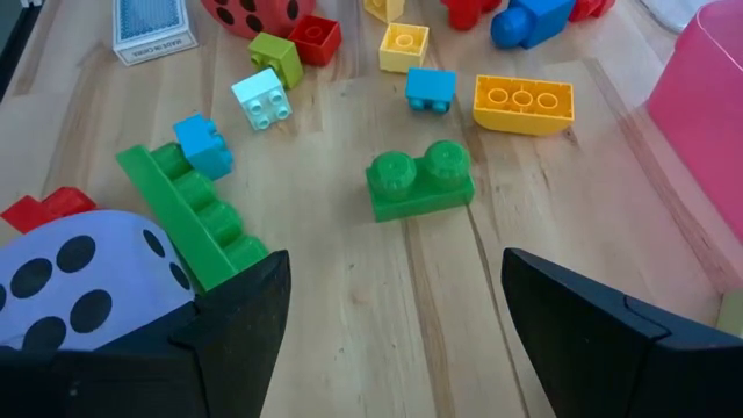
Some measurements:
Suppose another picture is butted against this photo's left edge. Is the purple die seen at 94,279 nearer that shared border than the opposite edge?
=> Yes.
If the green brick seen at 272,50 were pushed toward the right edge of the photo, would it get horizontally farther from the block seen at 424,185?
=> No.
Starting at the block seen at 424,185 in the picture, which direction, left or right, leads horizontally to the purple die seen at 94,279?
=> Left.
